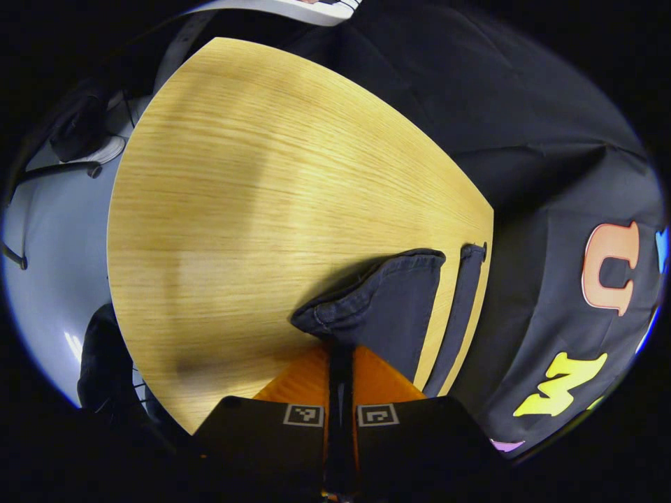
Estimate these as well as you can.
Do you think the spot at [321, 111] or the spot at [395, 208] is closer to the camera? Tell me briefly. Closer: the spot at [321, 111]
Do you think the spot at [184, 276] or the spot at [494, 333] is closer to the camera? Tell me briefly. Closer: the spot at [184, 276]
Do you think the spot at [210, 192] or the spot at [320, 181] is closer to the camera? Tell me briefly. Closer: the spot at [210, 192]
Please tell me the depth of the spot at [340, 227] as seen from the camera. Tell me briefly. 0.139 m, roughly.
